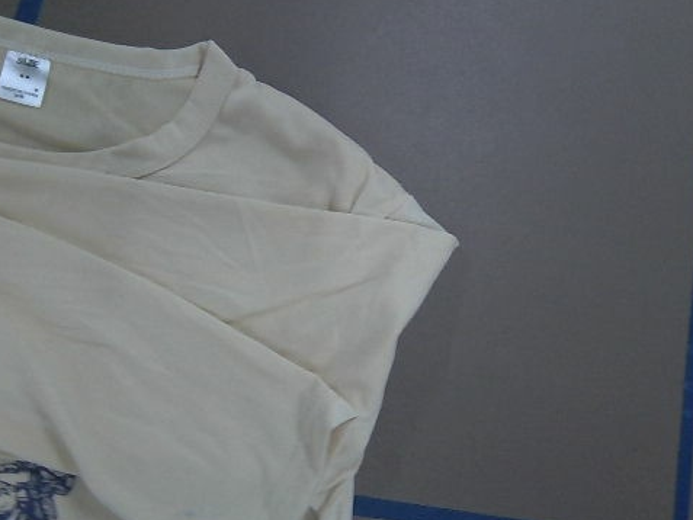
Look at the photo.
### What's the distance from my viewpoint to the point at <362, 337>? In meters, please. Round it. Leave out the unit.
0.35

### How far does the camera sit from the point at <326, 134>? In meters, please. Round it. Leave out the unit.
0.37

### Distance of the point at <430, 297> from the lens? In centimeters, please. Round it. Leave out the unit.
37

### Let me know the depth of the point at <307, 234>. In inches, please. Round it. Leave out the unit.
14

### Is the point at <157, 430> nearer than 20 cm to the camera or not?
No.

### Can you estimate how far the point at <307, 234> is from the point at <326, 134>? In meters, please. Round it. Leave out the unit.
0.06

